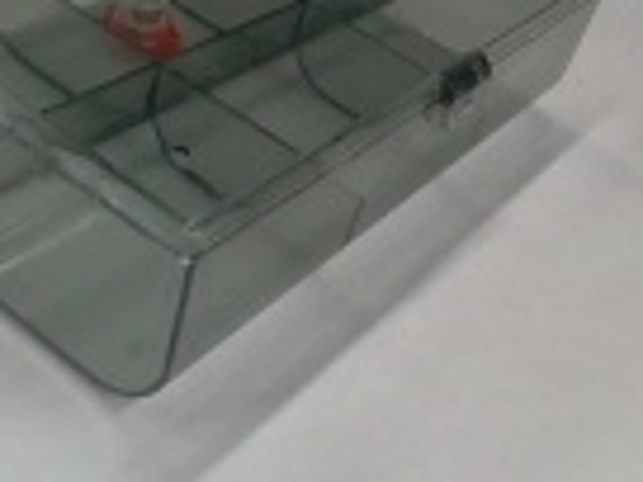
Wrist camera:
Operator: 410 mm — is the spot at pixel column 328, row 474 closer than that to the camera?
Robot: Yes
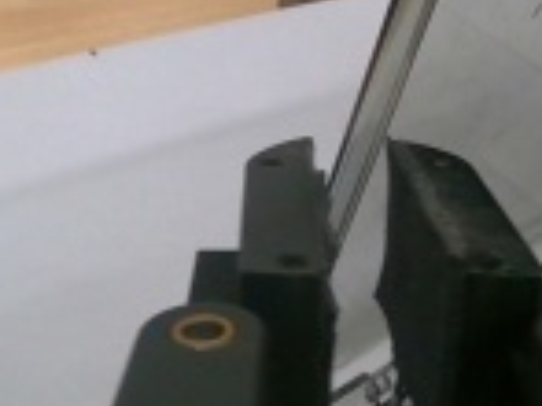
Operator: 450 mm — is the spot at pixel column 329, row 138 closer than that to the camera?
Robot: Yes
